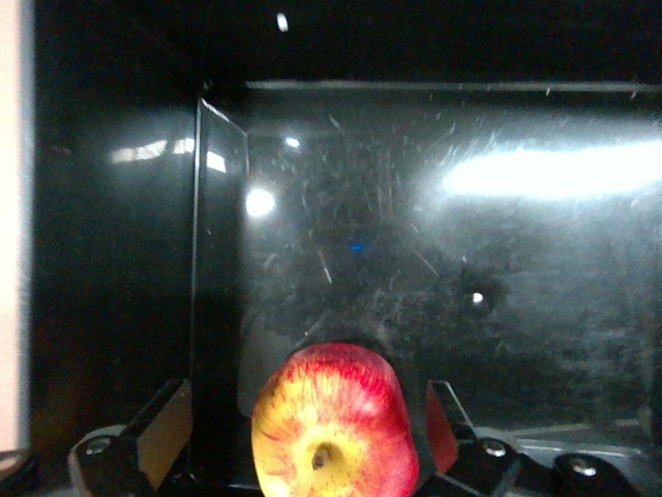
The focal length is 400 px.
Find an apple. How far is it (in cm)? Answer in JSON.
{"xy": [329, 424], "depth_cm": 14.4}
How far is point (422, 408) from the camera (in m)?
0.206
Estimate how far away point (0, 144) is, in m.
0.117
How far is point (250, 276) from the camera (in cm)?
21.4
